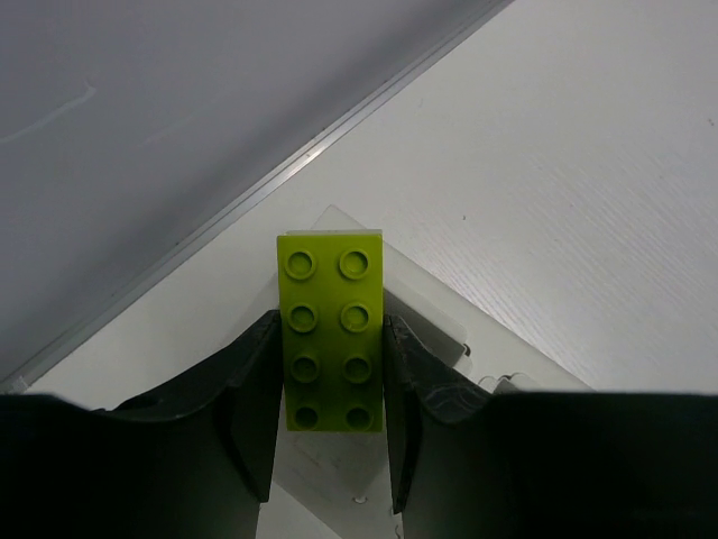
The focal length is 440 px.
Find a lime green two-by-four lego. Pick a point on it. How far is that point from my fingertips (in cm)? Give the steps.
Where the fingertips would meet: pixel (334, 323), depth: about 14.9 cm
Lime green two-by-four lego: pixel (331, 337), depth: about 13.6 cm
Forward = object depth - fingertip depth = 13.6 - 14.9 = -1.3 cm
Right of the fingertips: about -0.1 cm
Down from the fingertips: about 0.3 cm
Straight-line distance = sqrt(forward^2 + right^2 + down^2) = sqrt((-1.3)^2 + (-0.1)^2 + 0.3^2) = 1.3 cm
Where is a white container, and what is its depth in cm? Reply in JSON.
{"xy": [432, 303], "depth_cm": 18.5}
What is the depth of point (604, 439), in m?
0.03
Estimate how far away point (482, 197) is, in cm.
32.5
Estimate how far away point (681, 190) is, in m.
0.32
